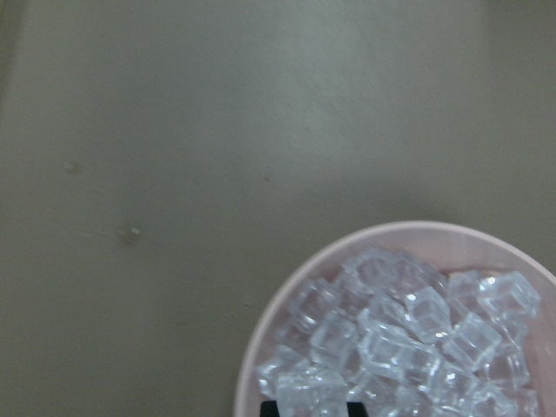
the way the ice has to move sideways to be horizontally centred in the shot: left.
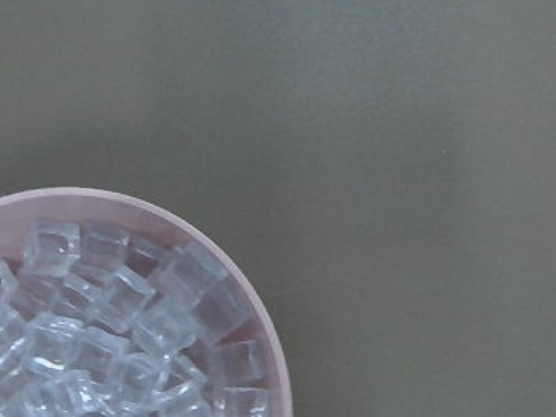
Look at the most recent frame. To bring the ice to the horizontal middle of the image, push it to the right.
